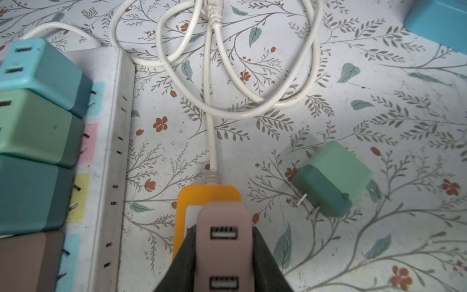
To get the mint green plug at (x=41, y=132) to the white power strip, which way does it have to go in the frame: down or up?
down
Should the robot shift its gripper right or left to close the space between the gripper and the mint green plug?
left
Can you tell me whether moving the gripper 3.3 cm forward would bring its fingertips beyond the white power strip?
yes
Is the tool center point of the end effector to the right of the white power strip?
yes
